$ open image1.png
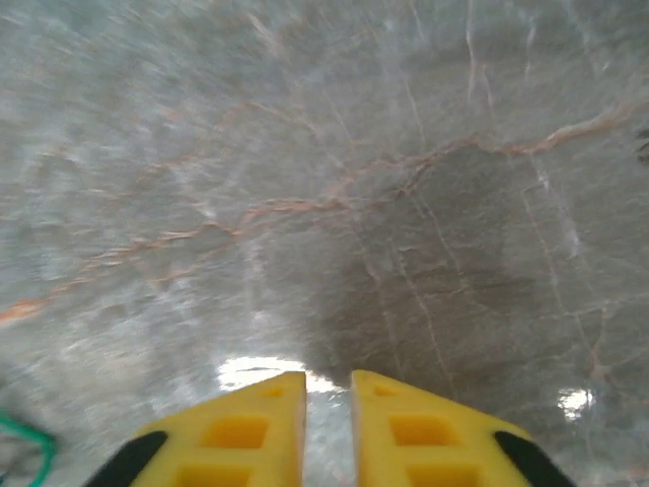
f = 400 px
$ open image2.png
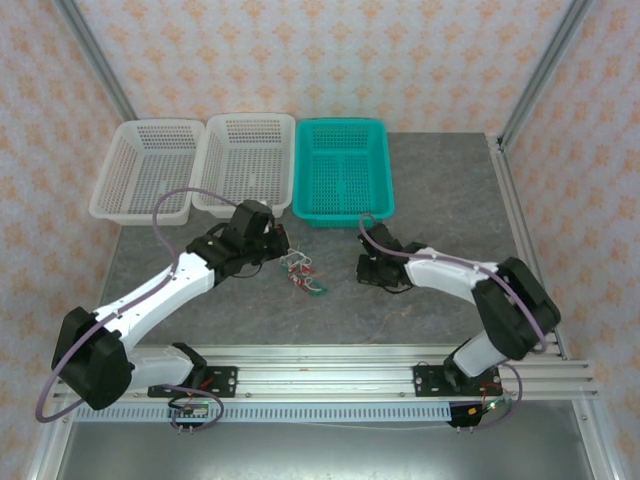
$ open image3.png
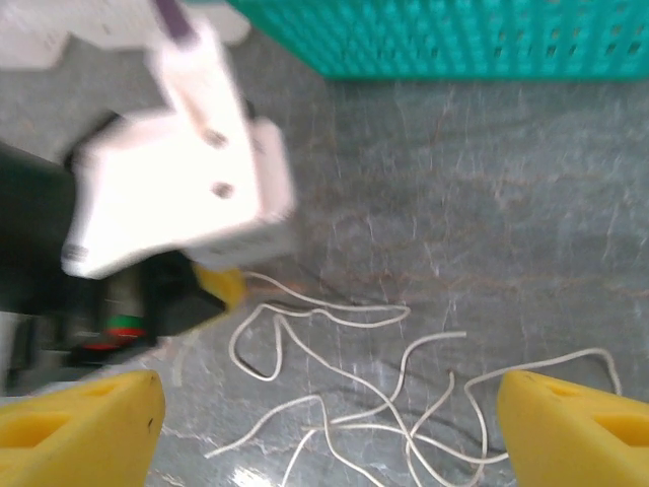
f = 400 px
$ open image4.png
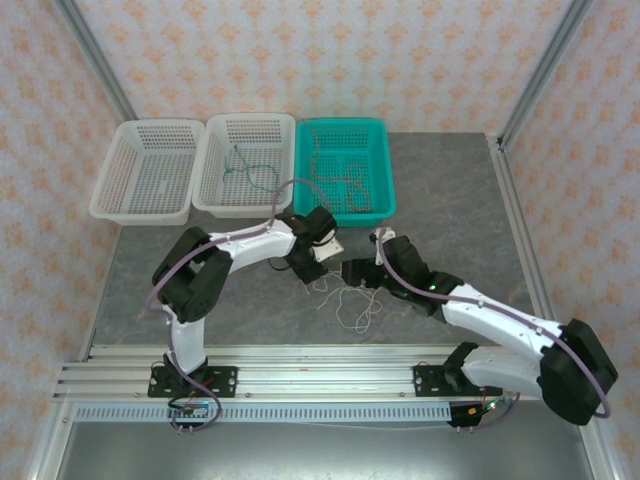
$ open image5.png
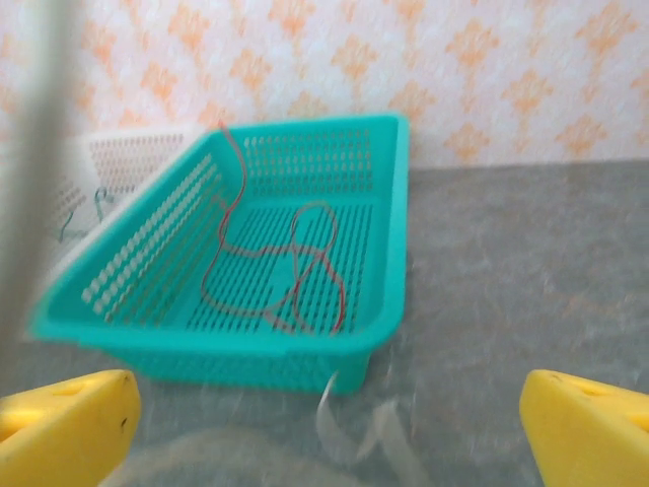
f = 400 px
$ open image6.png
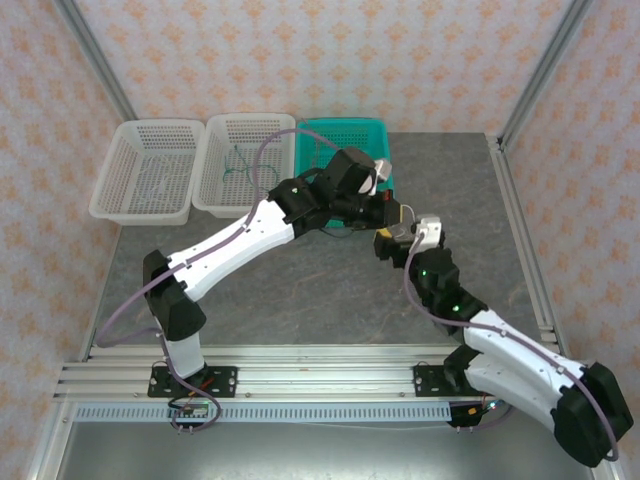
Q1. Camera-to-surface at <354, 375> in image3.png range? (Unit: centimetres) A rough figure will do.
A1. 20 cm.

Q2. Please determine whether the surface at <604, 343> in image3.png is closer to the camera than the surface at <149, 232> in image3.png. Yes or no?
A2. No.

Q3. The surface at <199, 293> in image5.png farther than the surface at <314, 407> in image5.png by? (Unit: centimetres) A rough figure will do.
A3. 12 cm.

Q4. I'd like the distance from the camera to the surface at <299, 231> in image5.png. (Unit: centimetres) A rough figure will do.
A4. 48 cm.

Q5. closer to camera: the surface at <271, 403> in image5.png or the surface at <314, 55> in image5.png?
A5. The surface at <271, 403> in image5.png.

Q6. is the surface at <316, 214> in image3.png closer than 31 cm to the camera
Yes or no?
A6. Yes.

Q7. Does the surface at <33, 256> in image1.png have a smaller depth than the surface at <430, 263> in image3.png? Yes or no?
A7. Yes.

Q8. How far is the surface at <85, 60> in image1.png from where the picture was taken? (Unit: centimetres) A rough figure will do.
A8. 11 cm.

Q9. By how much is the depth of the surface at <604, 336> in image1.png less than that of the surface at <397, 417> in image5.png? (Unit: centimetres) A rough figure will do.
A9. 20 cm.

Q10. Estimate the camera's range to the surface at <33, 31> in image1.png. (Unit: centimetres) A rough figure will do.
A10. 12 cm.

